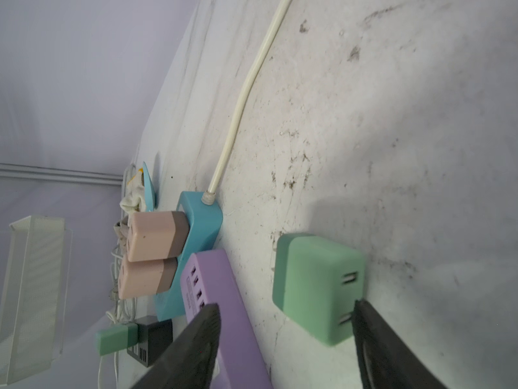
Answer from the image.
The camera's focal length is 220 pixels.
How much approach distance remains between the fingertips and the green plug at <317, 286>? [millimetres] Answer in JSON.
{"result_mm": 13}
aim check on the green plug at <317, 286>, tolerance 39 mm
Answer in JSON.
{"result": true}
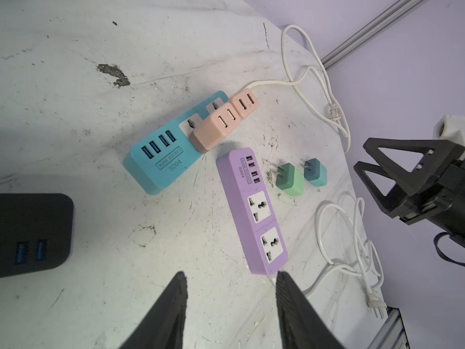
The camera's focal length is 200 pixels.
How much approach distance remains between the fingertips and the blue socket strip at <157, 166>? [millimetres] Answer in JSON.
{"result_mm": 114}
